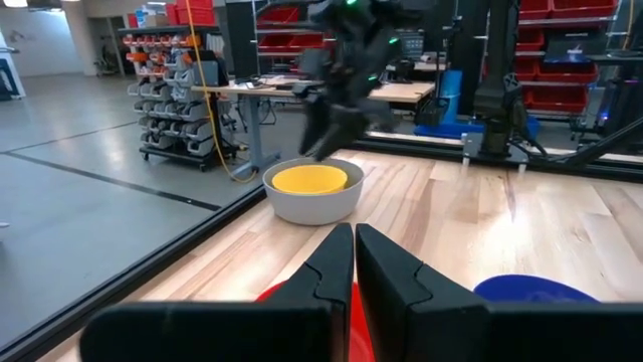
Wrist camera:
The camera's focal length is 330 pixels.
The point at 140,177 is how far from the camera?
A. 3.01 m B. 5.07 m C. 8.52 m
Answer: A.
Q: distance between the point at 152,131 and the point at 513,287?
A. 32.58 m B. 15.71 m C. 7.57 m D. 3.65 m
Answer: D.
How much farther from the camera is the point at 545,67 than the point at 152,131?
A. 0.73 m B. 0.38 m
Answer: A.
What is the true 3D distance from the point at 117,187 to the point at 140,177?
A. 0.15 m B. 0.24 m
Answer: B.
Is it the point at 117,187 or the point at 513,287 that's closer to the camera?
A. the point at 117,187 B. the point at 513,287
Answer: B.
